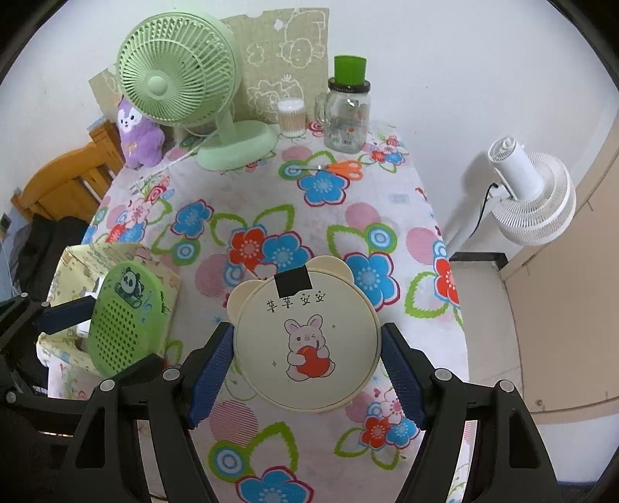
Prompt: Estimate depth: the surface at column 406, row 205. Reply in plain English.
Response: Approximately 13.7 in.

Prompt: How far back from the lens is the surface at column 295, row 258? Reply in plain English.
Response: It's about 12.2 in away.

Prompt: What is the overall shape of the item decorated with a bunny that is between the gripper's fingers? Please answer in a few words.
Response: Round, with two small ears

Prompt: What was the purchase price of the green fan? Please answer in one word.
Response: Unknown

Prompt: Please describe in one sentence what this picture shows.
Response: A gripper is positioned around a cream bunny-themed item above a table with a floral covering, on which there are a green fan, a clear jar with a green lid and several other small items.

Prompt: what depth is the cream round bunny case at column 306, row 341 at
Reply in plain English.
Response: 4.3 in.

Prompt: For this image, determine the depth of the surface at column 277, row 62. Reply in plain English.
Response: That's 14.0 in.

